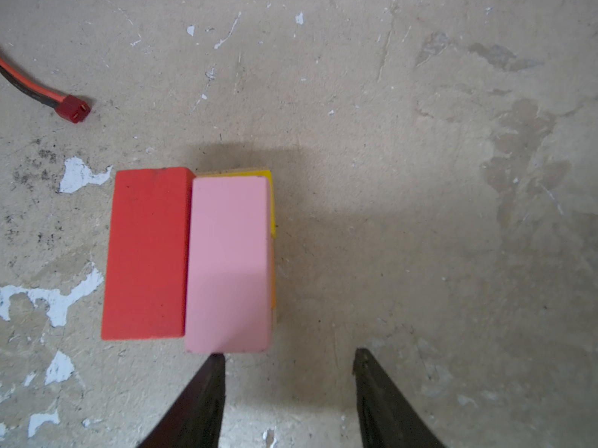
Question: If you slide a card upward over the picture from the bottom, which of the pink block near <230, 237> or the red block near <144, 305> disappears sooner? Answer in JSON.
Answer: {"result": "the red block"}

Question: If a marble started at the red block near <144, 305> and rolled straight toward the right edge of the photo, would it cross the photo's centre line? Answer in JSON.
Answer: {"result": "yes"}

